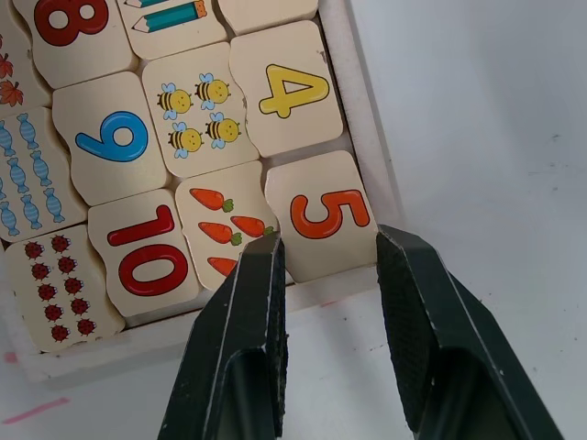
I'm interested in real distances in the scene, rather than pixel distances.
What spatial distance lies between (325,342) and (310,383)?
16mm

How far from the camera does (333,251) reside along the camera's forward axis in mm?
109

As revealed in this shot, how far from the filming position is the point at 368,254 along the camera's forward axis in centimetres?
10.9

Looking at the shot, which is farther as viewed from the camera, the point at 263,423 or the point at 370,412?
the point at 370,412

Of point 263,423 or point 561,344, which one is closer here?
point 263,423

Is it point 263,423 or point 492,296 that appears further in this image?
point 492,296

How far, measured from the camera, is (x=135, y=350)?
116mm

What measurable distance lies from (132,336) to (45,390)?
0.038 metres

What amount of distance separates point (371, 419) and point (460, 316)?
0.077m

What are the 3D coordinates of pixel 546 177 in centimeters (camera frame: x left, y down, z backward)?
(-8.2, -1.3, -11.1)

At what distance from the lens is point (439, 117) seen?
0.358 ft

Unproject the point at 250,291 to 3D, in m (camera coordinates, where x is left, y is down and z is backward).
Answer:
(0.008, 0.015, -0.071)

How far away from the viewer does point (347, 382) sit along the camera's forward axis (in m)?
0.120

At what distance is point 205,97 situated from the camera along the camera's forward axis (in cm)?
10.5

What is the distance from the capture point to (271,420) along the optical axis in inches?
2.59

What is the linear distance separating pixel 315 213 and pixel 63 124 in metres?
0.080

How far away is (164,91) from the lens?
0.343 feet

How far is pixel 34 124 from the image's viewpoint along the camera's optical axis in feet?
0.347

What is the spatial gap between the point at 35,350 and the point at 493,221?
0.156m

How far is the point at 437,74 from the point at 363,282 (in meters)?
0.068

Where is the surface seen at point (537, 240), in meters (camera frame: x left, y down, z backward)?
(-0.080, 0.007, -0.114)
